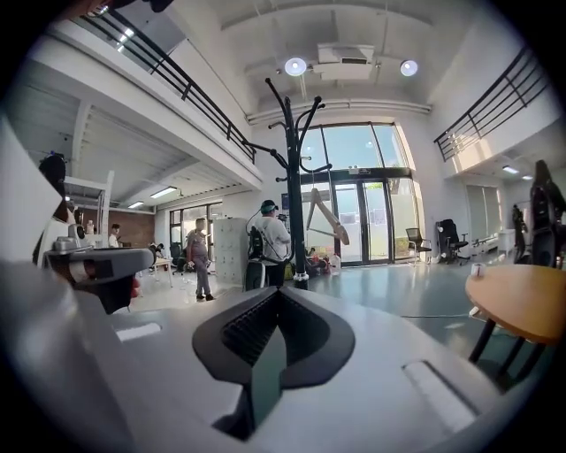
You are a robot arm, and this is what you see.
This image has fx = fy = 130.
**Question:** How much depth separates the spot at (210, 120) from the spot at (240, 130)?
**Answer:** about 1.28 m

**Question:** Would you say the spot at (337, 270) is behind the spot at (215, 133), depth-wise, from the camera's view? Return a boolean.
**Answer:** true

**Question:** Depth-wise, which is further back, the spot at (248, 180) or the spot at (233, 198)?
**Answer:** the spot at (233, 198)

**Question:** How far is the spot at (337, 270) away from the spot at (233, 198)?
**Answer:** about 3.53 m

